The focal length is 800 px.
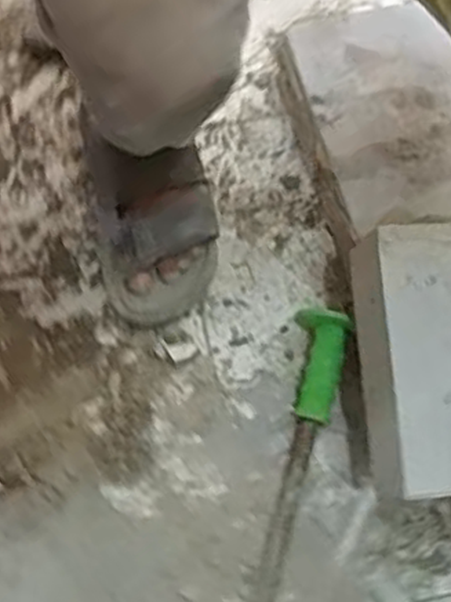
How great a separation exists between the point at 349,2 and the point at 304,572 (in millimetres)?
627

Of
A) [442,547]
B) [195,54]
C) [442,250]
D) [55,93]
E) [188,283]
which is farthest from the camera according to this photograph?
[55,93]

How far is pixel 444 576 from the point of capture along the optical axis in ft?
2.232

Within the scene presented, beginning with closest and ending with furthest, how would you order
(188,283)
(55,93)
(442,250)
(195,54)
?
(195,54)
(442,250)
(188,283)
(55,93)

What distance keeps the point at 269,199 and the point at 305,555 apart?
1.146 ft

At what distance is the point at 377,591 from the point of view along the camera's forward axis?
2.209ft

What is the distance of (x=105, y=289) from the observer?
76.7 cm

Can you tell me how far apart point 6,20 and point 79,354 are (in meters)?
0.394

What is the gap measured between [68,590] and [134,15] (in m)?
0.484

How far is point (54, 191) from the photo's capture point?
0.812 m

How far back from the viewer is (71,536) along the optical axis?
0.677m

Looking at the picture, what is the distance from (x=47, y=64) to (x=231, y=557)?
541 mm

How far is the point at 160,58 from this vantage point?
1.231 feet

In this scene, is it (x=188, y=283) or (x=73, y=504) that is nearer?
(x=73, y=504)

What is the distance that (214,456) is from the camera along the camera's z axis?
2.347 feet

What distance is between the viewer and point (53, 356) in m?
0.745

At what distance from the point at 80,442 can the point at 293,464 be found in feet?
0.627

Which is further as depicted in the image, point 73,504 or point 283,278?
point 283,278

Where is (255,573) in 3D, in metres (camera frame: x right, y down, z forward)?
(0.026, 0.233, 0.675)

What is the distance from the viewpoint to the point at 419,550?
27.01 inches

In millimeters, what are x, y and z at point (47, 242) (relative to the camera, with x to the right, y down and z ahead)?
(-176, -58, 791)

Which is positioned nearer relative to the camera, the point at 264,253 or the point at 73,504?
the point at 73,504

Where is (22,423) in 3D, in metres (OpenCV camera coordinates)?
(-0.184, 0.111, 0.717)
